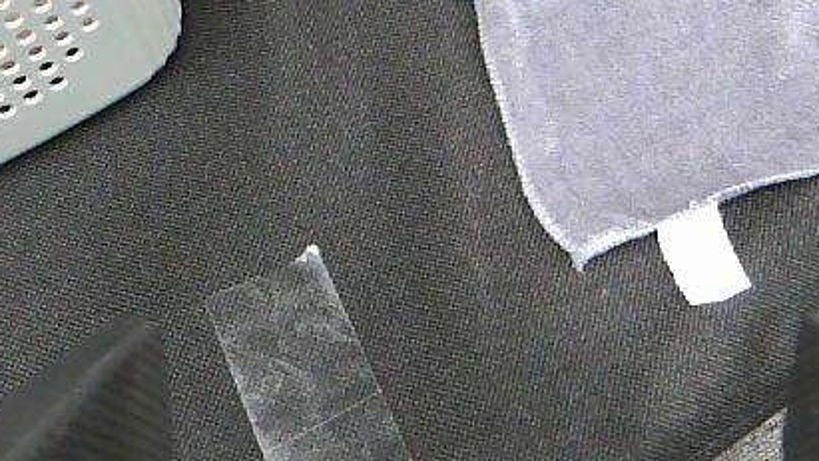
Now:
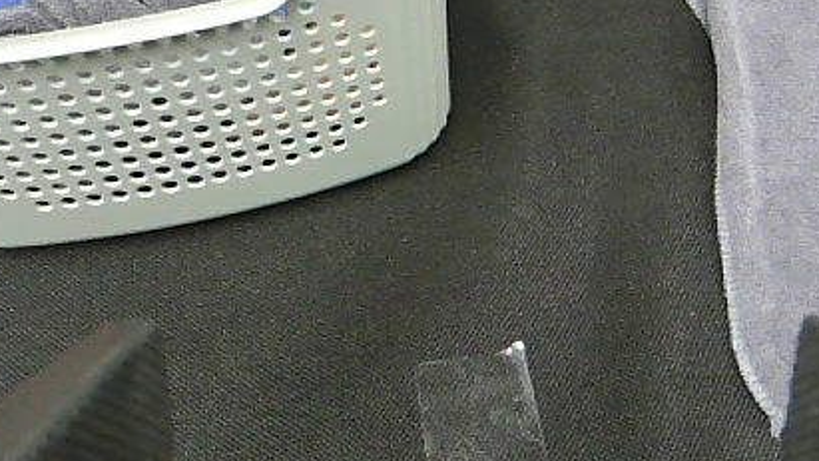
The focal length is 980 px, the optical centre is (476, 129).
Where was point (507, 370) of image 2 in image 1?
[305, 277]
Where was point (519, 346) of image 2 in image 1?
[313, 250]
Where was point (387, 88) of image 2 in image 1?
[95, 9]
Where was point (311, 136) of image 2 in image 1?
[20, 82]
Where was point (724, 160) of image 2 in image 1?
[483, 5]
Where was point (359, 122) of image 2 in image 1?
[73, 54]
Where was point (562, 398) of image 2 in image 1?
[367, 290]
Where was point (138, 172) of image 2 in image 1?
out of view
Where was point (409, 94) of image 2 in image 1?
[124, 9]
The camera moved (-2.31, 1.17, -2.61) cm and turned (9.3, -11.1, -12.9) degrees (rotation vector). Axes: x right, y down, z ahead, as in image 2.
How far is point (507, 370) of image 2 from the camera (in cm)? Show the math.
In image 1: (305, 277)
Lens distortion: small
Without the rotation = (305, 277) rotated by (-9.3, 11.1, 12.9) degrees = (446, 418)
Disparity in x = 446 - 507 = -61 px
Pixels from centre = 446 - 476 = -30 px
Depth = (focal length * move right - pixels from centre * move ahead) / disparity = (980 * (-2.31) - (-30) * (-2.61)) / (-61) = (-2263.8 - 78.3) / (-61) = -2342.1 / (-61) = 38.4 cm
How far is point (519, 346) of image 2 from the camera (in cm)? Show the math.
In image 1: (313, 250)
Lens distortion: small
Without the rotation = (313, 250) rotated by (-9.3, 11.1, 12.9) degrees = (460, 393)
Disparity in x = 460 - 519 = -59 px
Pixels from centre = 460 - 476 = -16 px
Depth = (focal length * move right - pixels from centre * move ahead) / disparity = (980 * (-2.31) - (-16) * (-2.61)) / (-59) = (-2263.8 - 41.76) / (-59) = -2305.56 / (-59) = 39.1 cm
